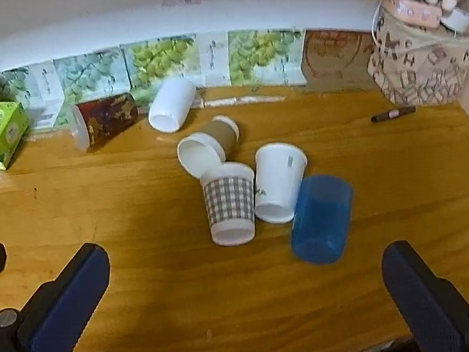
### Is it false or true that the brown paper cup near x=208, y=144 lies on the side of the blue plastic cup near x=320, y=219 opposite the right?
true

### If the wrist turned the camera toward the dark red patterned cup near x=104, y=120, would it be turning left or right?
left

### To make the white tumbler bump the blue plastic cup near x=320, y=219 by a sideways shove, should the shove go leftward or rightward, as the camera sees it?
rightward

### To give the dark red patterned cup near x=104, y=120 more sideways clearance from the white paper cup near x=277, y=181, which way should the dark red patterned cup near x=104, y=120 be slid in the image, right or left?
left

